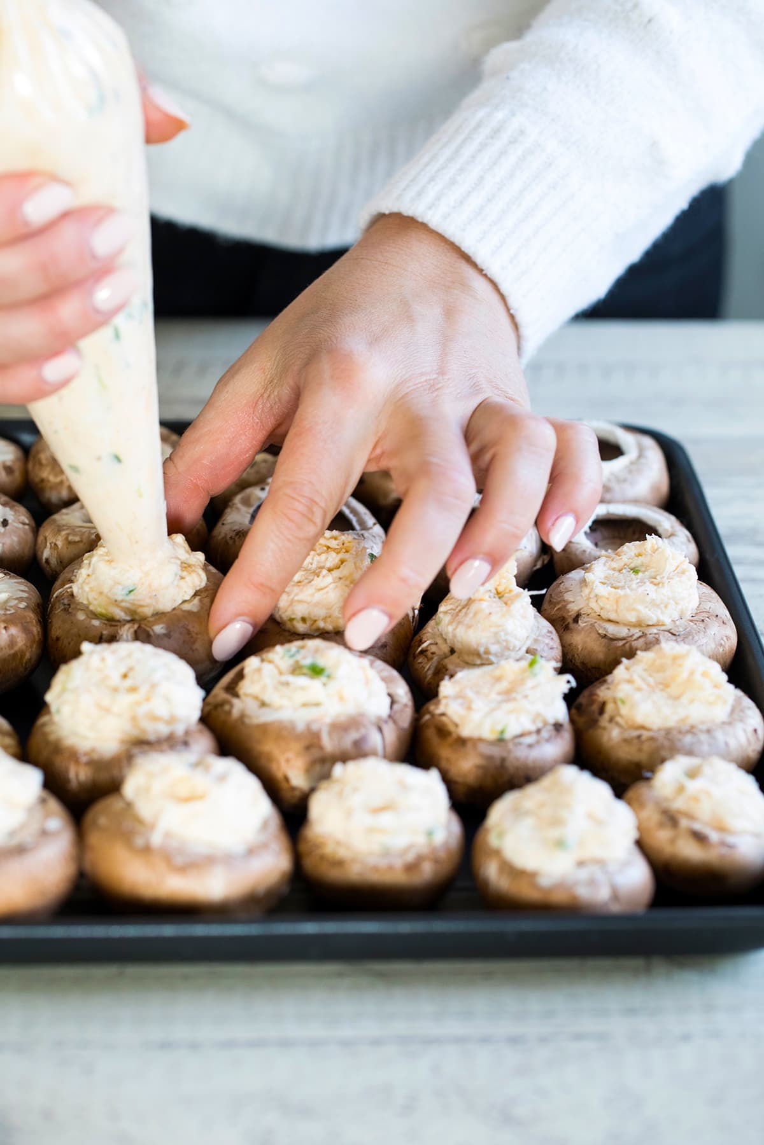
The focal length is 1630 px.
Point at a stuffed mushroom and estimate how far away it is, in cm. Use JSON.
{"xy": [187, 837], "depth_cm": 40.3}
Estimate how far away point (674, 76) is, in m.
0.563
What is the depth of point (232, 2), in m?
0.603
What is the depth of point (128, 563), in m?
0.484
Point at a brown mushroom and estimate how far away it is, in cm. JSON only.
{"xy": [313, 722], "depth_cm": 43.9}
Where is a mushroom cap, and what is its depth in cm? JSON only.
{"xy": [182, 866], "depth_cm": 39.8}
